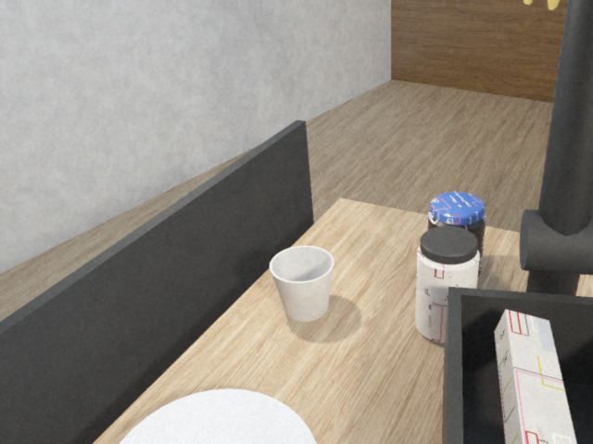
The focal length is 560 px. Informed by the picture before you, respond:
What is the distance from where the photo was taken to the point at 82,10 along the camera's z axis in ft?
8.106

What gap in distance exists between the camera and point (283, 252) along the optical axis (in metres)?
0.803

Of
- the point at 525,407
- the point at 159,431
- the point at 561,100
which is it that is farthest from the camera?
the point at 159,431

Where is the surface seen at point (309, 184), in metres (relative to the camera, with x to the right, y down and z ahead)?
(0.025, -0.076, 1.123)

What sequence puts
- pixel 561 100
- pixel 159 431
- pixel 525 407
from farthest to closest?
pixel 159 431 → pixel 561 100 → pixel 525 407

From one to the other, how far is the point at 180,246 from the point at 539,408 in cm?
52.0

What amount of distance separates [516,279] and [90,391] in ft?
2.025

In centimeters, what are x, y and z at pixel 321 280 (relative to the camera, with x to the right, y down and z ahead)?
(3.4, 7.9, 74.5)

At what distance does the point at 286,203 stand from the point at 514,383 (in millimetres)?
620

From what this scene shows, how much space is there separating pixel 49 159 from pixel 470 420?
2.396 m

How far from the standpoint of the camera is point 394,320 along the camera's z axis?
772 mm

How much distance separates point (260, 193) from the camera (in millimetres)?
974

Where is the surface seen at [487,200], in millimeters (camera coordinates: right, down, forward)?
(934, -106, 2711)

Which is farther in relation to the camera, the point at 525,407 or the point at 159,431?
the point at 159,431

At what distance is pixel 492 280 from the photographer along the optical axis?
829 mm

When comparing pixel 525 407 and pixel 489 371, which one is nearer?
pixel 525 407

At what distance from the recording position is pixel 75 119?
2587mm

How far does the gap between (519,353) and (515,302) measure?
0.275ft

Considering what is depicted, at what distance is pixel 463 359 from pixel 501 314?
0.082 metres

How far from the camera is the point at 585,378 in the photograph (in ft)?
2.102

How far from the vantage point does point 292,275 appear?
820mm

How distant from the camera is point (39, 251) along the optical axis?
2634mm
